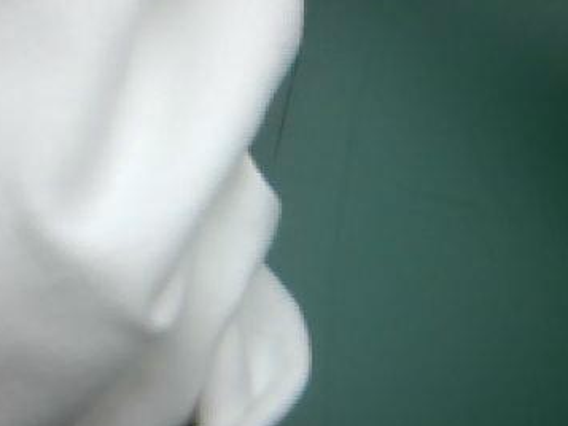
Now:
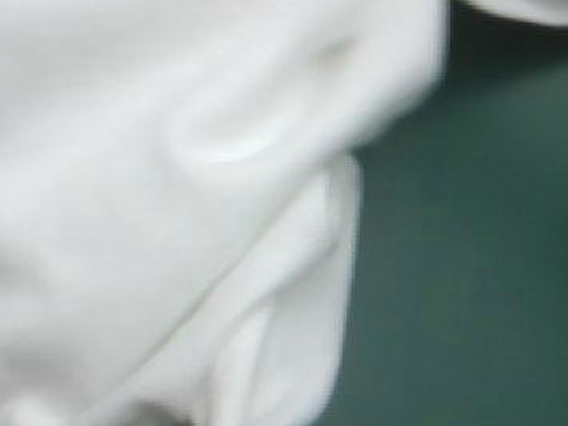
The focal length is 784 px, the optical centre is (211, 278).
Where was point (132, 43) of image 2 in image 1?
out of view
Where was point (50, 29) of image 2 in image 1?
out of view
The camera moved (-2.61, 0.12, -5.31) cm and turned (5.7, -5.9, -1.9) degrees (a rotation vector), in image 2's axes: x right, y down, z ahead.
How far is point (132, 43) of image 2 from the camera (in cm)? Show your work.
Same point in image 1: out of view, so can't triangulate
Depth by eye ≈ 16.0 cm
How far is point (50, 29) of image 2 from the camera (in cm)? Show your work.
Same point in image 1: out of view, so can't triangulate
Depth by eye ≈ 15.9 cm
